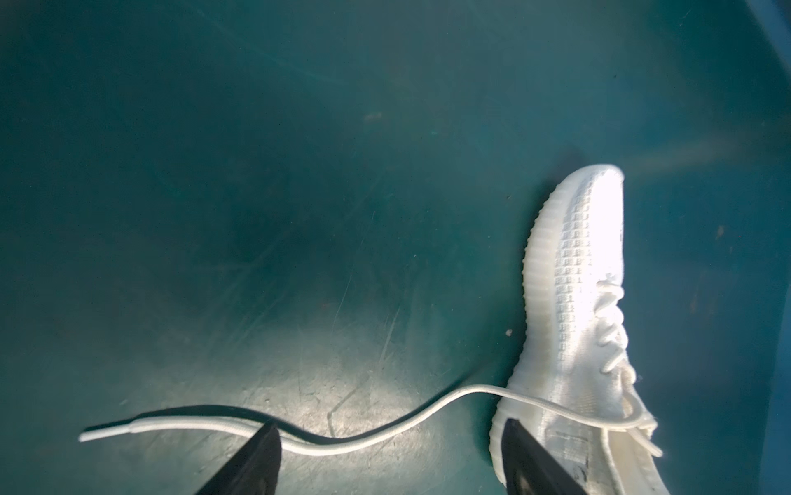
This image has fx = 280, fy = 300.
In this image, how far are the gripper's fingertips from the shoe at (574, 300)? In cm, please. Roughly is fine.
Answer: 16 cm
